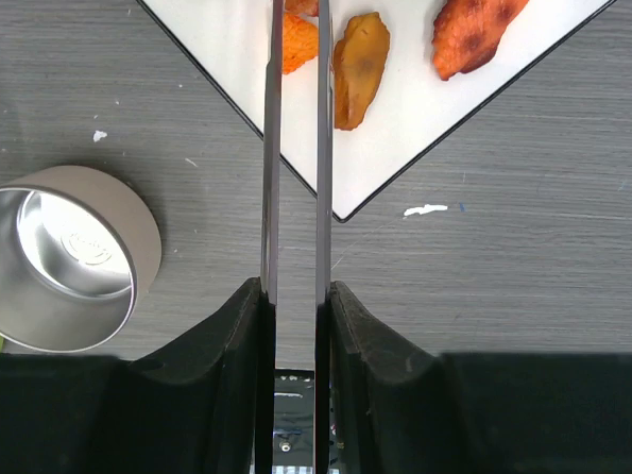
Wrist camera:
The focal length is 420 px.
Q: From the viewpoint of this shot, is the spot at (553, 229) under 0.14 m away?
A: no
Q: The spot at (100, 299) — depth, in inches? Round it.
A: approx. 12 in
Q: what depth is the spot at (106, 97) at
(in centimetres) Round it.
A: approx. 27 cm
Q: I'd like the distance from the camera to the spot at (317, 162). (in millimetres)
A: approx. 277 mm
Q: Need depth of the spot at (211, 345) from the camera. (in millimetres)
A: approx. 85 mm
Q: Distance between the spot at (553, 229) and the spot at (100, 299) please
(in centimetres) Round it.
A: approx. 35 cm
